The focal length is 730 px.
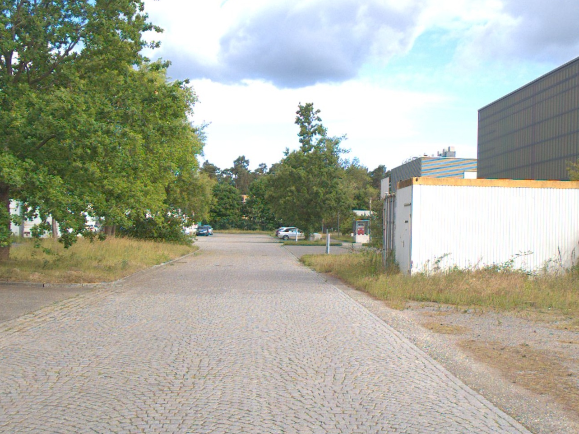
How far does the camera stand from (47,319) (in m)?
12.3

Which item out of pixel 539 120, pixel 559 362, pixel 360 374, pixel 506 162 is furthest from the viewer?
pixel 506 162

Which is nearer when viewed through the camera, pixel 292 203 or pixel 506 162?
pixel 506 162

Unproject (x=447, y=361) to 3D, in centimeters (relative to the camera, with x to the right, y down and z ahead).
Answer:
(188, 164, 866)

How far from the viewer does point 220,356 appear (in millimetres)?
8721

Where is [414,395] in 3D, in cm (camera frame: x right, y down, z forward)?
(117, 159, 680)

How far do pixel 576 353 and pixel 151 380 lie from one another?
547 cm

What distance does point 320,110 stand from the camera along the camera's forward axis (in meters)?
76.1

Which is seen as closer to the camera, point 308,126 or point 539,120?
point 539,120

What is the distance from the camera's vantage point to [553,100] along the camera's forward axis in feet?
139

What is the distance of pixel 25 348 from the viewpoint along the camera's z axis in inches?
362

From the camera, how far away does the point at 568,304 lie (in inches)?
581

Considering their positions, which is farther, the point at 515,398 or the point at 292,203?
the point at 292,203

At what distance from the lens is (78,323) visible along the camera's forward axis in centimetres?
1184

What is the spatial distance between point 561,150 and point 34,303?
34220 millimetres

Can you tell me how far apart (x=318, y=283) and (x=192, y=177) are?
27078 mm

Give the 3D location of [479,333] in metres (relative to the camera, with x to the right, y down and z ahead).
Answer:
(2.87, 1.67, 11.00)

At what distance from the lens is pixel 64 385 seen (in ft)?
23.1

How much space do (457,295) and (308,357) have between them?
25.4 feet

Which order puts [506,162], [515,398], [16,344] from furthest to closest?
[506,162] > [16,344] > [515,398]

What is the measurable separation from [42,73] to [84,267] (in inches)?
210

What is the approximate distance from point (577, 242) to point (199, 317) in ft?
38.0

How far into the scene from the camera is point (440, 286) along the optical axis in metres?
16.7
